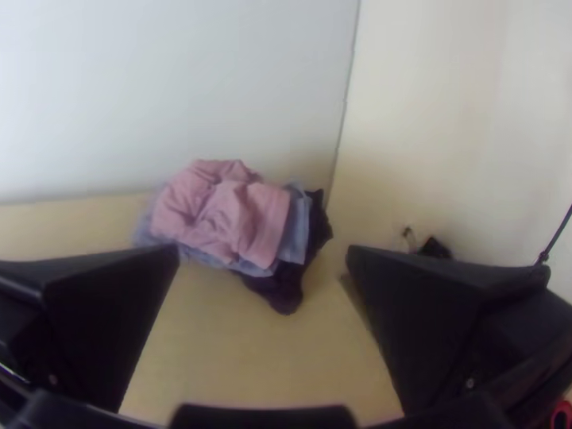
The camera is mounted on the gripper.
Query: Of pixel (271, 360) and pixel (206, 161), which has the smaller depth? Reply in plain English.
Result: Looks like pixel (271, 360).
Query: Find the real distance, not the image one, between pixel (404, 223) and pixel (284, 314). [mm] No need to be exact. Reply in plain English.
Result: Around 1132mm, point to point.
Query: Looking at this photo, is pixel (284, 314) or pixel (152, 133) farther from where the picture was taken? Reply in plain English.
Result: pixel (152, 133)
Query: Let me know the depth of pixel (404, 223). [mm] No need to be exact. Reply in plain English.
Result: Maybe 1322mm.
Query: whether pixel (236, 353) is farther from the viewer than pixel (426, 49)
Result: no
